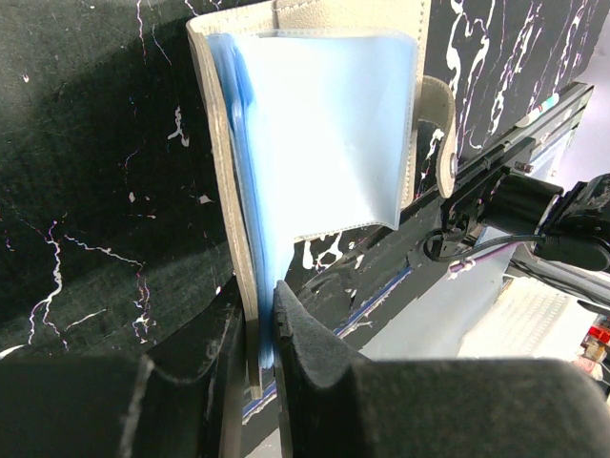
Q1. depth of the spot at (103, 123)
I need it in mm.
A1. 131

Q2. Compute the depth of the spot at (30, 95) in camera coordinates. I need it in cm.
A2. 11

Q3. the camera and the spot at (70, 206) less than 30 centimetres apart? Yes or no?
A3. Yes.

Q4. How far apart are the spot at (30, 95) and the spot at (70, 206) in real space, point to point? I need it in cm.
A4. 4

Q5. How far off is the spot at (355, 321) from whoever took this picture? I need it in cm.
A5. 36

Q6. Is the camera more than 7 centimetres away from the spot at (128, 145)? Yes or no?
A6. Yes.

